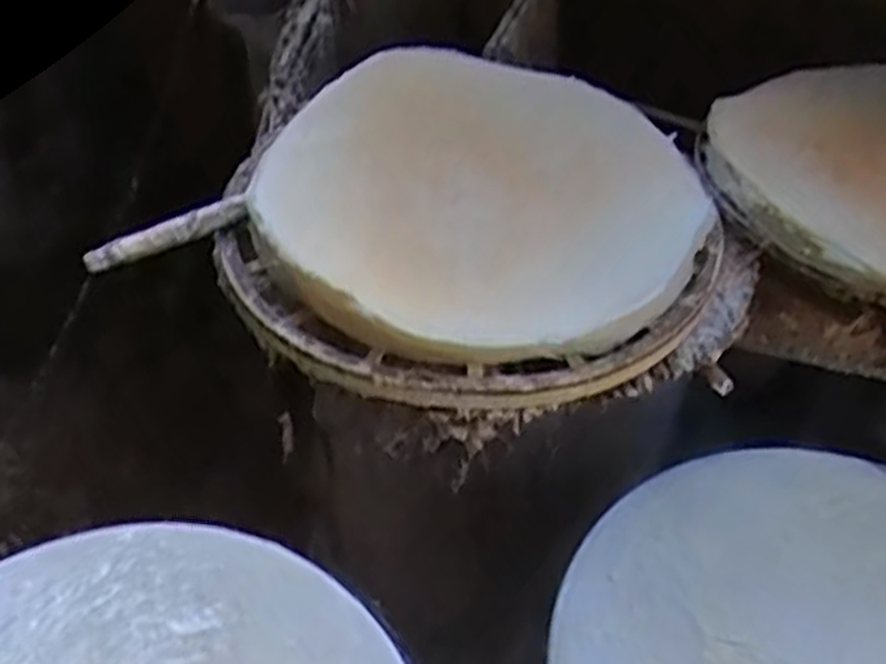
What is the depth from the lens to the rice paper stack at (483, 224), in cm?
70.3
